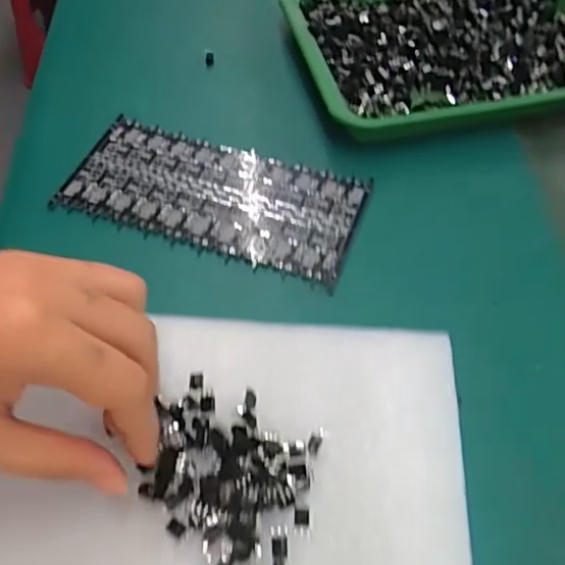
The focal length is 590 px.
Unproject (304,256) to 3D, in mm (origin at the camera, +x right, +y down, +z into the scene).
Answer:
(11, -13, 305)

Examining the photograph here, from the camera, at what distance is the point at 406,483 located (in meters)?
0.23

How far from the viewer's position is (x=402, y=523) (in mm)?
221

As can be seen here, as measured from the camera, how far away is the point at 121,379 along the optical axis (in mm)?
189

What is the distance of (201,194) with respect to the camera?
0.33 metres

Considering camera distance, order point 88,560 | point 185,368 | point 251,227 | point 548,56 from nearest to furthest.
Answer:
point 88,560
point 185,368
point 251,227
point 548,56

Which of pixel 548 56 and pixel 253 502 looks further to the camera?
pixel 548 56

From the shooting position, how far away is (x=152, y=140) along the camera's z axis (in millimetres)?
353

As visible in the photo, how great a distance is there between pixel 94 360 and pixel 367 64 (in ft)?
0.94

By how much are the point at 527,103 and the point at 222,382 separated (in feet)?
0.83

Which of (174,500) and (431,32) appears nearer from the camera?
(174,500)

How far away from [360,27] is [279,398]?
0.27 meters

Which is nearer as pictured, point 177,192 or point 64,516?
point 64,516

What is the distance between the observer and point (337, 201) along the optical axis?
0.33m

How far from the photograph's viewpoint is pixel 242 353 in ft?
0.85

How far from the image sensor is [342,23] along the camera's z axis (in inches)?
15.57

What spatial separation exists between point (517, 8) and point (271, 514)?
15.74 inches

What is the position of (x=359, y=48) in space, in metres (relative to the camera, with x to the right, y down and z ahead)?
(0.051, -0.157, 0.394)

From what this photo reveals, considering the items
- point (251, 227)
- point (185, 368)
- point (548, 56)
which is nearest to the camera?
point (185, 368)

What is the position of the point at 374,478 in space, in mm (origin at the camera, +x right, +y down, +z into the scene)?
(36, 76, 229)

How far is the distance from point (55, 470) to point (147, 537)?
44mm

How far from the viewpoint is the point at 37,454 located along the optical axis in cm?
19.5

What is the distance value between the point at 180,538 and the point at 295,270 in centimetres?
13.9
